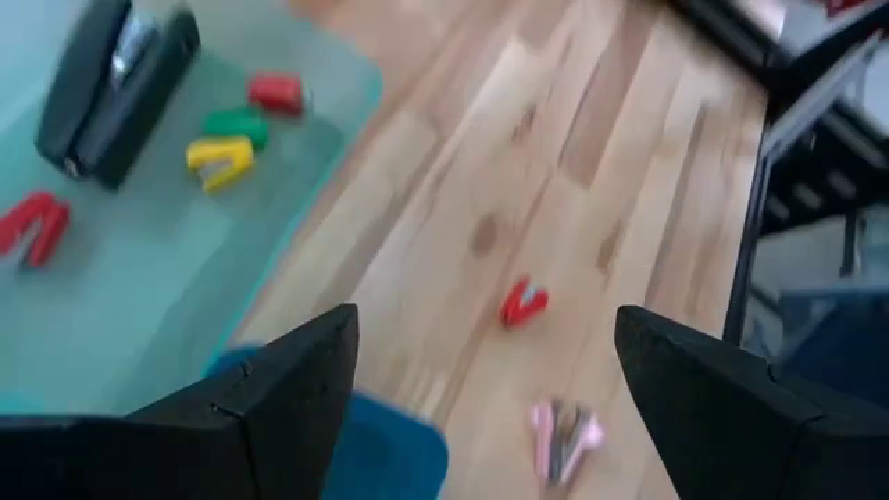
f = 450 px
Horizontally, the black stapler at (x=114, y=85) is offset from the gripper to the left.
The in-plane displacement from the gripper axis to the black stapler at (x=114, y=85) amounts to 207 millimetres to the left and 60 millimetres up.
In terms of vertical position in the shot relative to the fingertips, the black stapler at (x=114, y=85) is further up.
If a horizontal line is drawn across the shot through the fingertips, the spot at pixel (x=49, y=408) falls below it.
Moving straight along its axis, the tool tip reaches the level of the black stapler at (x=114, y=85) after 183 millimetres.
